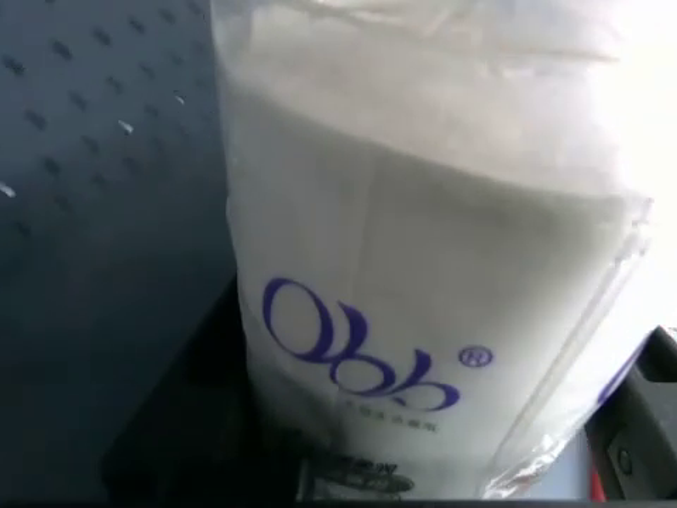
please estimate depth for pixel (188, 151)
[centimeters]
about 33.7 cm

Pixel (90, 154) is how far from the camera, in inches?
about 10.7 in

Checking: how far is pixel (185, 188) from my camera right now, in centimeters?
about 31.1 cm

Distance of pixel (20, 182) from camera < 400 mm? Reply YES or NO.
YES

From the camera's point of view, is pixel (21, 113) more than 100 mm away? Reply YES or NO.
YES

